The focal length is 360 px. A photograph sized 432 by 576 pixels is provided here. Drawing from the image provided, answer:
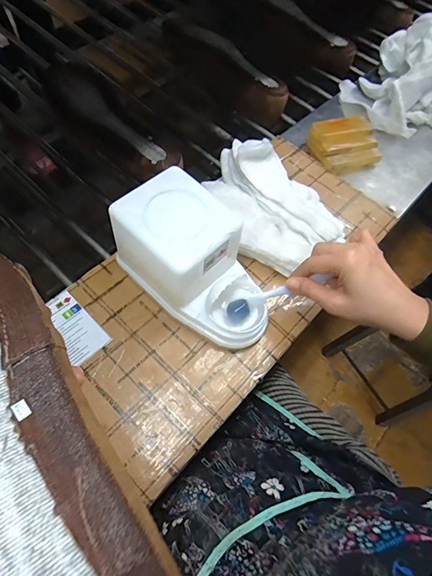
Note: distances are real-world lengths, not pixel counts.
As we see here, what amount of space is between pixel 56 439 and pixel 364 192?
1.801ft

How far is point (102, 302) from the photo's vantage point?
41.5 centimetres

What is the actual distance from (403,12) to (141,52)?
63.8cm

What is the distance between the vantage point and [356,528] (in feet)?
0.664

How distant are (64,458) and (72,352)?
0.867 feet

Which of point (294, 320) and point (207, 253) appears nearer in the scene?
point (207, 253)

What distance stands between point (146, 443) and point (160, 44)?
0.748 metres

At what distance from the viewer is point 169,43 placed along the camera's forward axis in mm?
709

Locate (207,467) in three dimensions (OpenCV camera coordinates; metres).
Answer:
(-0.011, 0.220, 0.436)

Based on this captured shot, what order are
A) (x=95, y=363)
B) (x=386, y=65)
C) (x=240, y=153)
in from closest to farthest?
(x=95, y=363) < (x=240, y=153) < (x=386, y=65)

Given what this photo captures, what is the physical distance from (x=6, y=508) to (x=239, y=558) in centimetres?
25.8

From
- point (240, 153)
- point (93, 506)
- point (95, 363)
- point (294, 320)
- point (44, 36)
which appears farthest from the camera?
point (44, 36)

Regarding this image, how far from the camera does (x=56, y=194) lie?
897 millimetres

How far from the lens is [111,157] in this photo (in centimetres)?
58.2

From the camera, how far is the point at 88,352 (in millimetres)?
383

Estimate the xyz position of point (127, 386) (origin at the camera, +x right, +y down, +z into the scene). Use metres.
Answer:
(-0.093, 0.103, 0.373)

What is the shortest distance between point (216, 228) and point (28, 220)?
2.207ft

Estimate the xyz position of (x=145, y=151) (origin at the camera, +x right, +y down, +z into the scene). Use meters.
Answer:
(-0.106, -0.206, 0.538)

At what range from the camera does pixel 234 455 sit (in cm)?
44.6

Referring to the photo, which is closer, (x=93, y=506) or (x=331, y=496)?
(x=93, y=506)

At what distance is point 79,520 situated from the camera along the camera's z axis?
123 mm

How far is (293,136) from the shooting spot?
621 mm

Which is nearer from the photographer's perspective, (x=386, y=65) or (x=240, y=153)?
(x=240, y=153)
